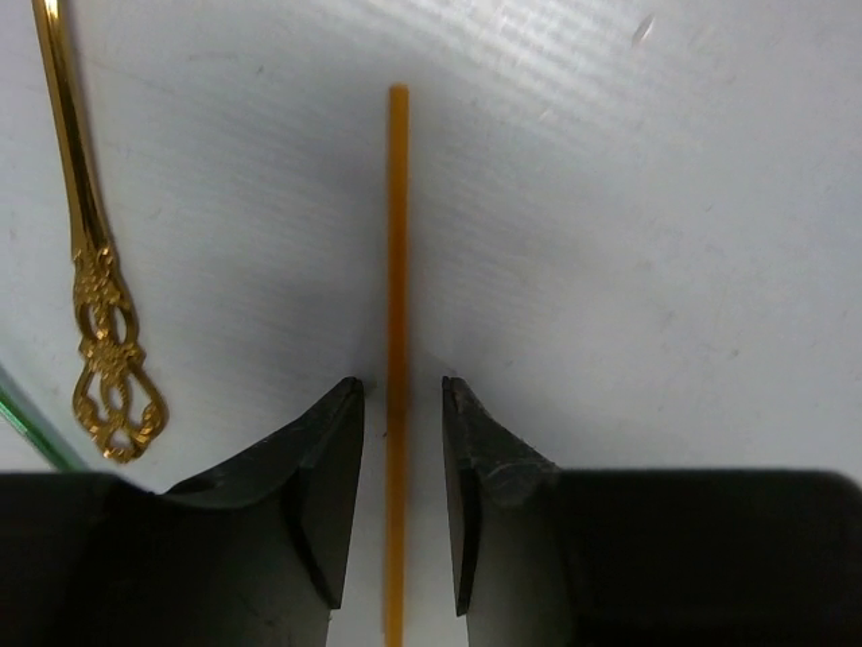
In the gripper's forward direction, the gap from the tips to the gold fork at [105, 317] measures 0.6 centimeters.
For alignment with the gold fork at [105, 317], the direction of travel is left.
